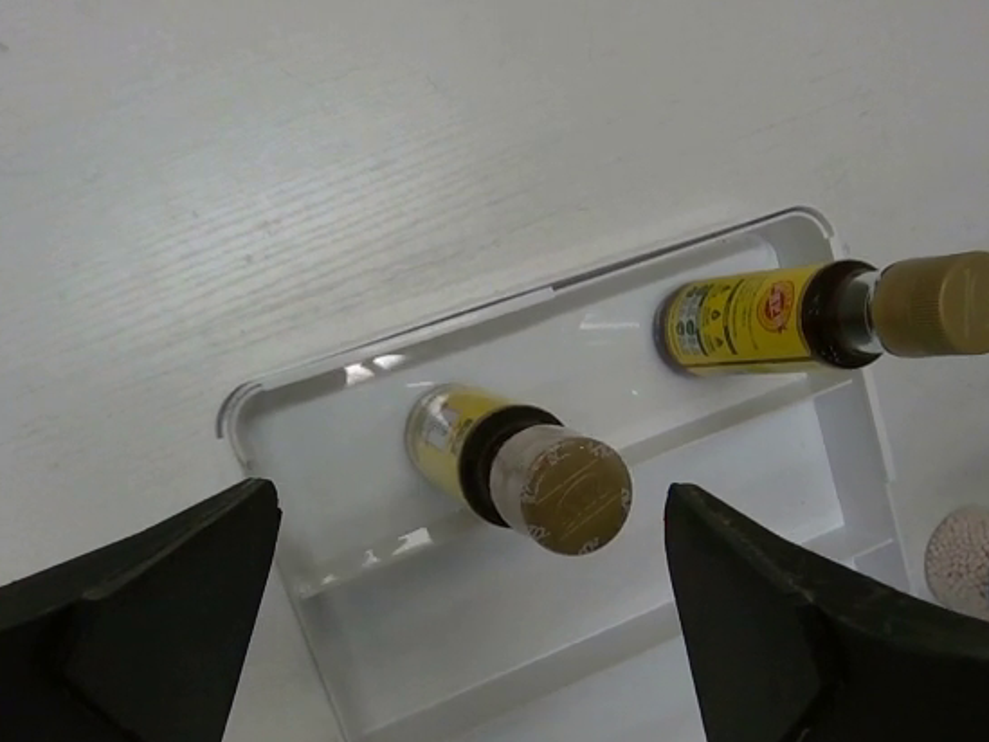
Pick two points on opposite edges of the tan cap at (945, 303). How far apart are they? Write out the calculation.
Actual size: about 2.6 cm
Edge pixels: (944, 257), (948, 354)
Apparent size = sqrt((948 - 944)^2 + (354 - 257)^2) = 97 px
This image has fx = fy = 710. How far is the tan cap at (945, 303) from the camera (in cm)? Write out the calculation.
Distance from the camera = focal length * actual size / apparent size = 710 * 2.6 / 97 = 19.0 cm
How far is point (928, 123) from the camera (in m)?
0.363
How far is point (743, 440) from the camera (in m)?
0.344
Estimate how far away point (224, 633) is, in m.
0.124
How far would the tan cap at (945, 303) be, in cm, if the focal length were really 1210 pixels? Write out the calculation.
Distance from the camera = focal length * actual size / apparent size = 1210 * 2.6 / 97 = 32.4 cm
